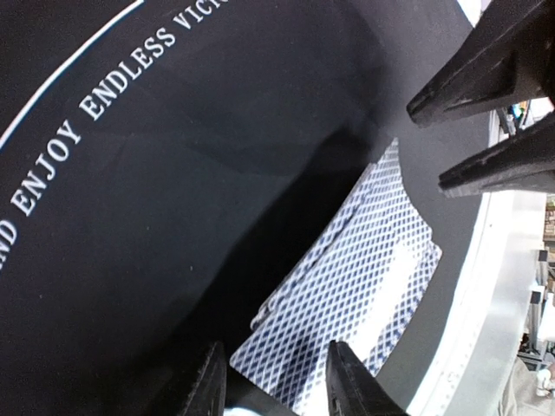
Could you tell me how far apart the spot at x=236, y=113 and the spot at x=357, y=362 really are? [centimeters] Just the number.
8.9

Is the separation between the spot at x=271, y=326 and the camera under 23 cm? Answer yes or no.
Yes.

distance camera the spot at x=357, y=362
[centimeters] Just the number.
7.5

